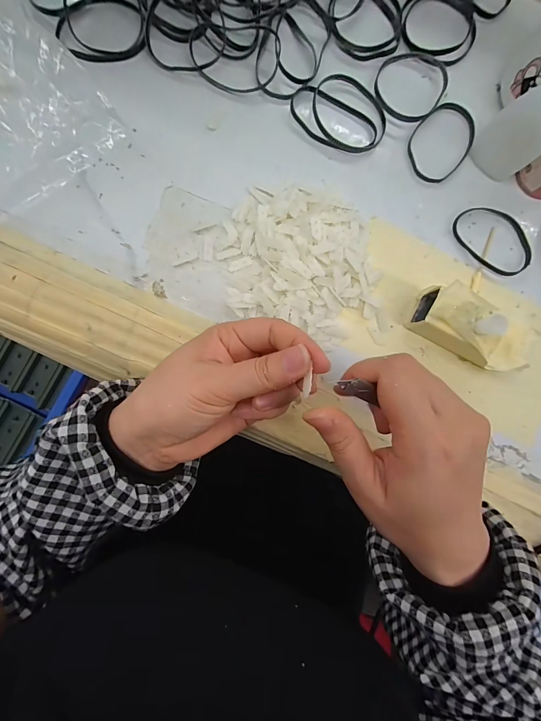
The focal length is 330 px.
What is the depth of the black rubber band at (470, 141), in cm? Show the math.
Endpoints: (468, 111), (414, 174)
Actual size: about 6.8 cm
Size in pixels = sqrt((468 - 414)^2 + (174 - 111)^2) = 83 px
Distance from the camera = focal length * actual size / size in pixels = 330 * 6.8 / 83 = 27.0 cm
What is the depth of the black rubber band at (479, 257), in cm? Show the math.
Endpoints: (463, 210), (525, 270)
Actual size: about 7.1 cm
Size in pixels = sqrt((525 - 463)^2 + (270 - 210)^2) = 86 px
Distance from the camera = focal length * actual size / size in pixels = 330 * 7.1 / 86 = 27.2 cm
